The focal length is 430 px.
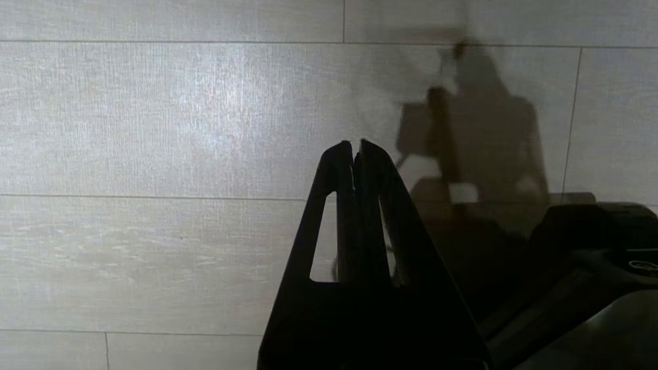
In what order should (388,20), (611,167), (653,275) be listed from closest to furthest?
(653,275) < (388,20) < (611,167)

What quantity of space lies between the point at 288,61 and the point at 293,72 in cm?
1.4

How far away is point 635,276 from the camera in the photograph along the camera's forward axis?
341 mm

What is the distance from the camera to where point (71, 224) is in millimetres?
567

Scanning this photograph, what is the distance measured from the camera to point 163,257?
0.578 metres

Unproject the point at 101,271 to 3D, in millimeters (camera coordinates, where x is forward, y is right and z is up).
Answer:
(582, -310, -117)

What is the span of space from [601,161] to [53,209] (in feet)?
2.330

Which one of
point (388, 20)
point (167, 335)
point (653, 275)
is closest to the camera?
point (653, 275)

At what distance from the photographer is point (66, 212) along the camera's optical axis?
0.563 m

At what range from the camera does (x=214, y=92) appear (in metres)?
0.529

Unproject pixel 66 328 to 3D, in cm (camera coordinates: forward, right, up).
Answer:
(60.5, -37.3, -20.3)

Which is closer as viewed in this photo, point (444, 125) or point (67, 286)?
point (444, 125)

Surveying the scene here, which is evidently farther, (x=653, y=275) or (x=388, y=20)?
(x=388, y=20)

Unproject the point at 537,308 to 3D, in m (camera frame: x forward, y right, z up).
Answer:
(0.374, 0.176, -0.104)

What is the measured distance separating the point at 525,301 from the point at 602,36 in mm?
342

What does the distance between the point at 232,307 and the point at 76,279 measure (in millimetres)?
218

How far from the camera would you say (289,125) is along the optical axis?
53.9cm

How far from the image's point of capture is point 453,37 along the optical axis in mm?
517

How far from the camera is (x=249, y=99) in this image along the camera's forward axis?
0.532m

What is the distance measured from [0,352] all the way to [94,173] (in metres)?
0.316

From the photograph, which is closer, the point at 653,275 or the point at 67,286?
the point at 653,275

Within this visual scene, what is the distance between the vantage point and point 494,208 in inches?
22.27

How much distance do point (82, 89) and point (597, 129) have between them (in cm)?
64.4
